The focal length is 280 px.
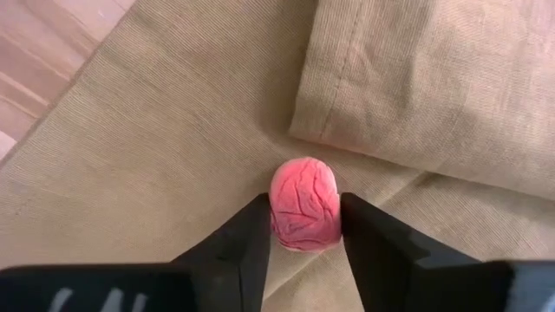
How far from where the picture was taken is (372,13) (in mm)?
85

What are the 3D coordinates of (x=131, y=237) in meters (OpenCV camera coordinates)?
(-0.062, 0.033, 0.114)

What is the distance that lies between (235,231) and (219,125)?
42 millimetres

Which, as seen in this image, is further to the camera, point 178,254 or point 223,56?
point 178,254

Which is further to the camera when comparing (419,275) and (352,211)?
(352,211)

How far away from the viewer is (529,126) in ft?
0.302

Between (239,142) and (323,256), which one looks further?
(323,256)

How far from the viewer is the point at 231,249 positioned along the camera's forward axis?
63 millimetres

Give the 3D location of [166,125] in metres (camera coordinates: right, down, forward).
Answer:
(-0.041, -0.011, 0.098)

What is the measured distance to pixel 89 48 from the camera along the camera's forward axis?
96 mm

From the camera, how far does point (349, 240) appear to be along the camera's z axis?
0.093m

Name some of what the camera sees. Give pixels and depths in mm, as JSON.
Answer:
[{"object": "small pink wrinkled ball", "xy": [303, 185], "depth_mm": 97}]

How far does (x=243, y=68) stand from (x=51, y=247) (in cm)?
11.5

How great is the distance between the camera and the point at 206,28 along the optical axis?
8.9 cm

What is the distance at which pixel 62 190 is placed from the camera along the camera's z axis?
11.0 cm

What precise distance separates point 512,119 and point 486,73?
0.72 inches

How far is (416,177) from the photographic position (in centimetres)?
11.5
